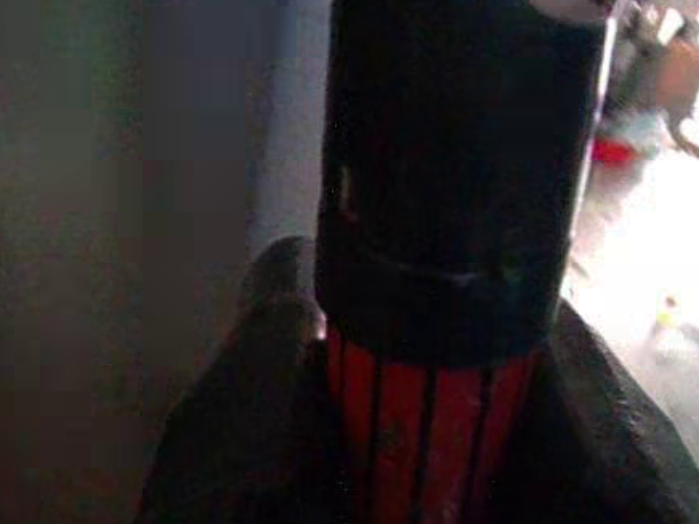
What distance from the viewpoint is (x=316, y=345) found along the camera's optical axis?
69 mm

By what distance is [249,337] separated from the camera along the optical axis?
7.0 centimetres

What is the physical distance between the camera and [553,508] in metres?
0.06

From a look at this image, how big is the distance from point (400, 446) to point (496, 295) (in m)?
0.02

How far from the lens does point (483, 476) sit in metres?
0.07

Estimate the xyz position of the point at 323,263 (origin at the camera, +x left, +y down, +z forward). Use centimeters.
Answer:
(0.2, 0.0, 6.2)

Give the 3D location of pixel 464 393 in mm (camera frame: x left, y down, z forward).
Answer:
(-10, 12, 60)

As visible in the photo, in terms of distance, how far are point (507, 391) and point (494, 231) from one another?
0.02 metres

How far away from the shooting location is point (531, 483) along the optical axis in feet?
0.21

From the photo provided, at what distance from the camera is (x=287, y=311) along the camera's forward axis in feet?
0.24

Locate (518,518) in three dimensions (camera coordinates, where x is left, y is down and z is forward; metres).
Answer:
(-0.017, 0.026, 0.067)

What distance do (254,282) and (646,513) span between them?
0.05 m

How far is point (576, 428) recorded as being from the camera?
6.1cm

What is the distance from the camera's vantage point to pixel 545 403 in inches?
2.56

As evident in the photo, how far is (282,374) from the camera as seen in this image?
0.06 m

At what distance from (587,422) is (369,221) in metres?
0.03
